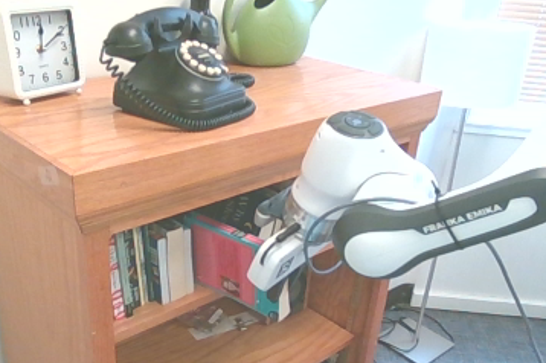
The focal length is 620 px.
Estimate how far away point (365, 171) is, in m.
0.765
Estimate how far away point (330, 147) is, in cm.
75.2
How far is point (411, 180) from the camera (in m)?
0.750
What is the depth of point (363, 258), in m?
0.711
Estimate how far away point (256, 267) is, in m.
0.857
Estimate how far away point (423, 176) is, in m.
0.763
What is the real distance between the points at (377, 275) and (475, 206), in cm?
13.8
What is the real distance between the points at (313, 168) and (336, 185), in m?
0.036
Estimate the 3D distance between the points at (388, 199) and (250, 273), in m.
0.234
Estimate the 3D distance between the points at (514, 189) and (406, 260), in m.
0.137
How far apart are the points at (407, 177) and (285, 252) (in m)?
0.185
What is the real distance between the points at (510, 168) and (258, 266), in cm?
34.6
